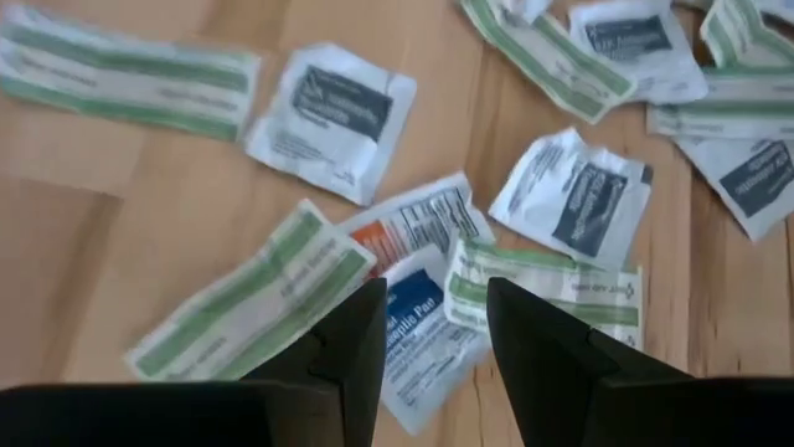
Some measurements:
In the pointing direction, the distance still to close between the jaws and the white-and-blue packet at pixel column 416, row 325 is 0.023 meters.
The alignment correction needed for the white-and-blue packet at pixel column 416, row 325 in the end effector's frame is 0.007 meters to the left and 0.027 meters down.
